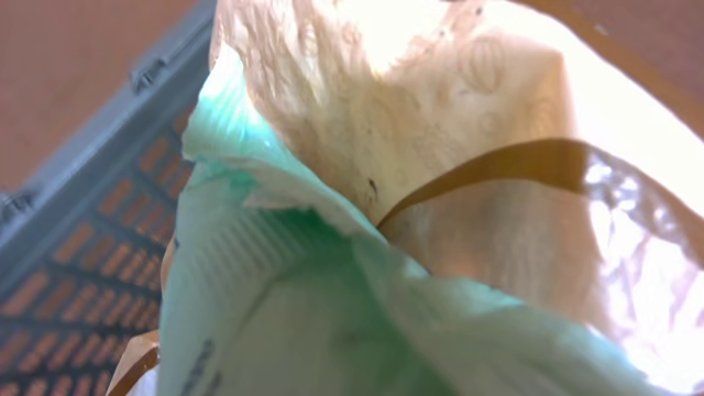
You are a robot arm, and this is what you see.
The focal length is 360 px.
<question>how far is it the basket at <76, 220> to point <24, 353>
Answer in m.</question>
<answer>Somewhere around 0.097 meters.</answer>
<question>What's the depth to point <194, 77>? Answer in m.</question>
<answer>Approximately 0.245 meters.</answer>
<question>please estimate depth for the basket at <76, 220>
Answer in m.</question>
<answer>The basket at <76, 220> sits about 0.215 meters away.</answer>
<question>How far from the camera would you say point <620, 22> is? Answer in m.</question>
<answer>Roughly 0.357 meters from the viewpoint.</answer>
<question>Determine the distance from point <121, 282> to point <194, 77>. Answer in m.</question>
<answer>Estimated: 0.171 meters.</answer>
